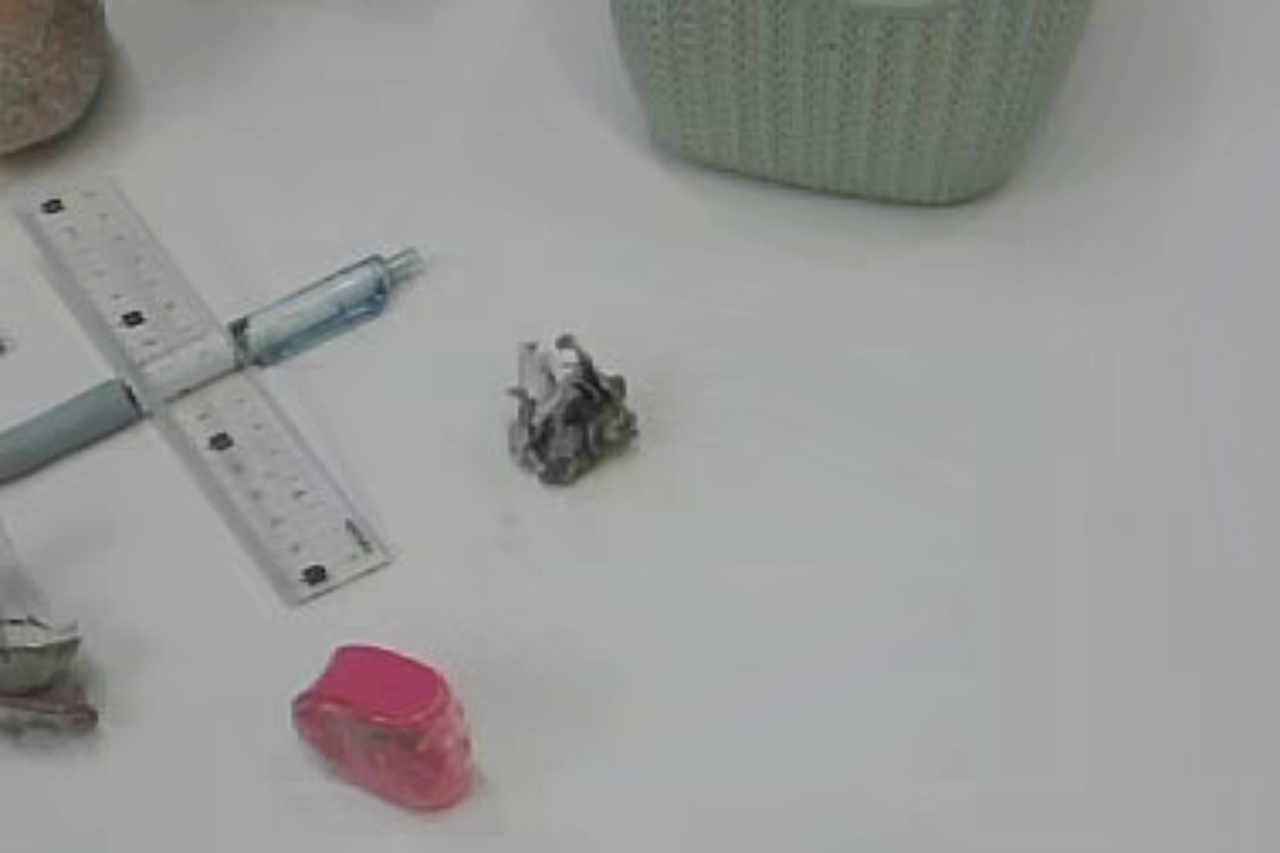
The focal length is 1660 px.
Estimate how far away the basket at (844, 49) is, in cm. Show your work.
Actual size ≈ 13.5 cm
Edges: (621, 60), (1071, 60)
Apparent size = 1071 − 621 = 450 px
Depth = focal length × actual size / apparent size = 1660 × 13.5 / 450 = 49.8 cm
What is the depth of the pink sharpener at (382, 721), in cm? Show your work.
Actual size ≈ 4.0 cm
Edges: (308, 687), (471, 762)
Apparent size = √((471 − 308)² + (762 − 687)²) = 179 px
Depth = focal length × actual size / apparent size = 1660 × 4.0 / 179 = 37.1 cm
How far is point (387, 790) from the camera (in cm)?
38.3
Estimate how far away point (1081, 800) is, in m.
0.397
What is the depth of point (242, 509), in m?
0.436
